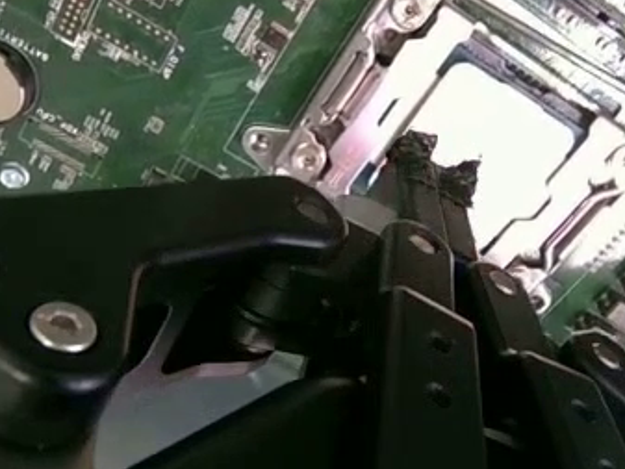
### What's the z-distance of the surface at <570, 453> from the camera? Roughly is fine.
8 cm

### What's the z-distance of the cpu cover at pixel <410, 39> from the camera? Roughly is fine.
17 cm

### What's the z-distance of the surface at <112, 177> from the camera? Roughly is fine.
21 cm

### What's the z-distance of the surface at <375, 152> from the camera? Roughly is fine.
19 cm

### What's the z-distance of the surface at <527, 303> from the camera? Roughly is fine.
12 cm

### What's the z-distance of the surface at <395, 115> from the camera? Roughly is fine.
18 cm

